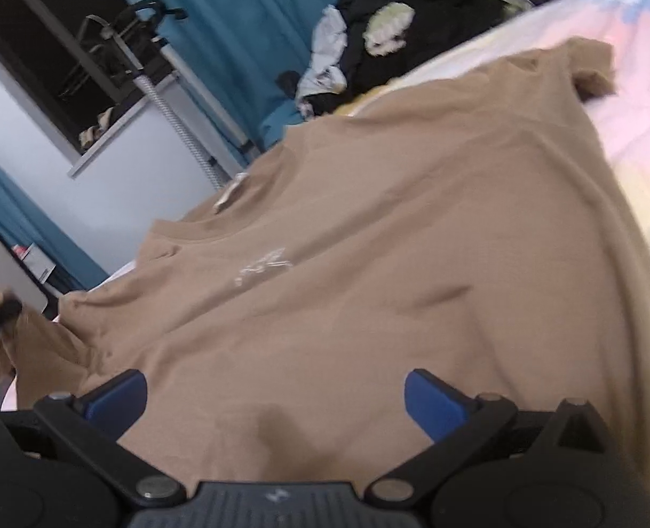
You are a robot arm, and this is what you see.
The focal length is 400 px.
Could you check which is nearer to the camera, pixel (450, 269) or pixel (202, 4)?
Pixel (450, 269).
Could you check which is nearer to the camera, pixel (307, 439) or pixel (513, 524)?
Pixel (513, 524).
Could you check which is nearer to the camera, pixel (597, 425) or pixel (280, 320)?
Pixel (597, 425).
